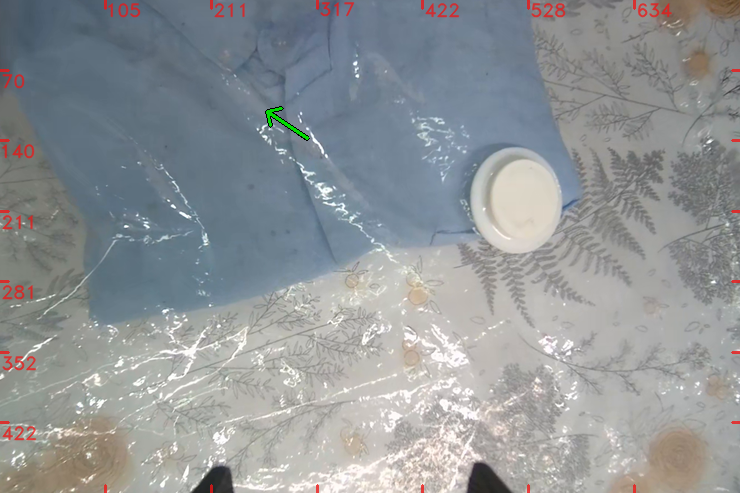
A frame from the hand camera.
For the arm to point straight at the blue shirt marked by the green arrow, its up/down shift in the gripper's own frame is 2.6 inches up.
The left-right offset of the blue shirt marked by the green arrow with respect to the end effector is 1.8 inches to the left.
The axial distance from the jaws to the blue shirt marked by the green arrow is 7.3 inches.
